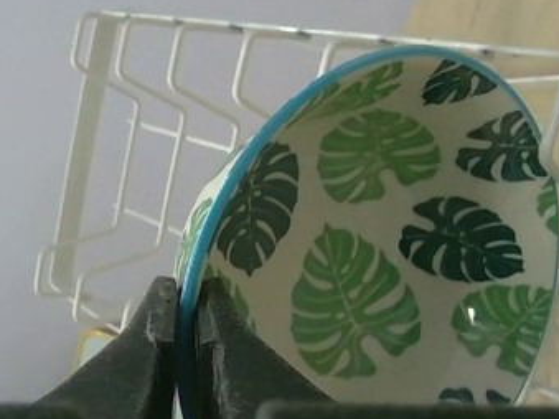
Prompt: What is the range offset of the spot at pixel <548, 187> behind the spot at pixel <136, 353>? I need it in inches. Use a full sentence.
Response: In this image, the spot at pixel <548, 187> is behind the spot at pixel <136, 353> by roughly 3.9 inches.

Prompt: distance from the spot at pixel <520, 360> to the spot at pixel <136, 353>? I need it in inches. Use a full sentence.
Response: The Euclidean distance from the spot at pixel <520, 360> to the spot at pixel <136, 353> measures 5.3 inches.

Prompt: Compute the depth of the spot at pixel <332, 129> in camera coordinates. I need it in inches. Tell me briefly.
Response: The spot at pixel <332, 129> sits 7.0 inches from the camera.

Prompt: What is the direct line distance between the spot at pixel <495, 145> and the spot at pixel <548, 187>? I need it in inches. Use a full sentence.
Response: The distance from the spot at pixel <495, 145> to the spot at pixel <548, 187> is 0.8 inches.

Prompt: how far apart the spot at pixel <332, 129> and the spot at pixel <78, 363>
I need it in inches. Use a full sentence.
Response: The Euclidean distance from the spot at pixel <332, 129> to the spot at pixel <78, 363> measures 24.7 inches.

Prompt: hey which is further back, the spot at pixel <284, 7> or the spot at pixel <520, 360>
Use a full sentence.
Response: Comparing the spot at pixel <520, 360> and the spot at pixel <284, 7>, the more distant object is the spot at pixel <284, 7>.

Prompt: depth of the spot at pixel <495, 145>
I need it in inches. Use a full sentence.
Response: Along the camera's viewing axis, the spot at pixel <495, 145> is 7.5 inches out.

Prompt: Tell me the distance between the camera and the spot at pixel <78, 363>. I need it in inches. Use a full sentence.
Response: Along the camera's viewing axis, the spot at pixel <78, 363> is 28.3 inches out.

